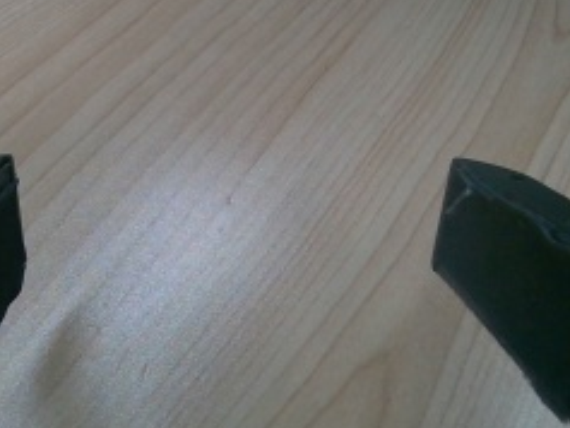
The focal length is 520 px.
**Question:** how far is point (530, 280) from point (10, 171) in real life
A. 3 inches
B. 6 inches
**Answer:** A

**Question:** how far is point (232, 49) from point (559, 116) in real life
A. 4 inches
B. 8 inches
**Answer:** A

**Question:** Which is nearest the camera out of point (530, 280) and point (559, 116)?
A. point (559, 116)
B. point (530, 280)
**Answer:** B

